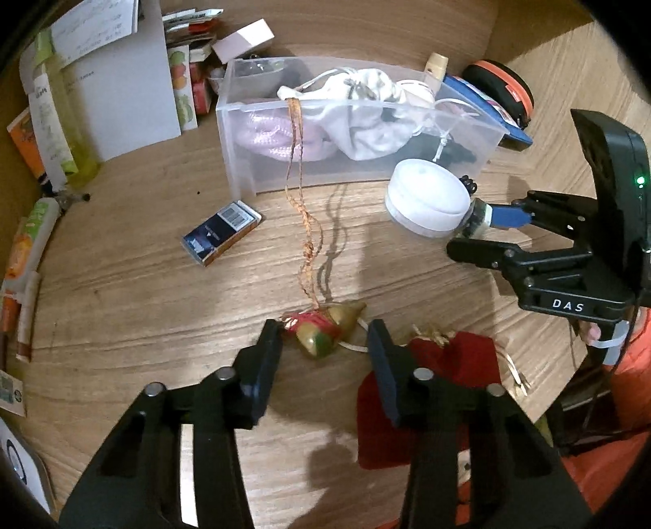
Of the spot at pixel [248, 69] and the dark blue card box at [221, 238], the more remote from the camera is the spot at pixel [248, 69].
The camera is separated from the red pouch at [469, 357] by 92 mm.
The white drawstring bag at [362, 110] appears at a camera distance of 137 mm.
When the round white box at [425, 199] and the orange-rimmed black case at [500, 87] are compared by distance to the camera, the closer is the round white box.
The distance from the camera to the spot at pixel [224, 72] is 214 mm.
